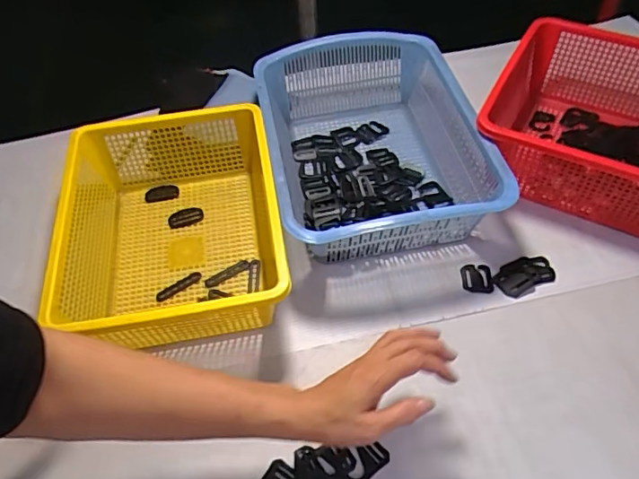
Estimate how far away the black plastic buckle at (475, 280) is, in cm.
61.6
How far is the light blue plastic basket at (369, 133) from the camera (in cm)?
69.1
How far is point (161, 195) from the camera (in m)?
0.713
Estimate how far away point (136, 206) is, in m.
0.571
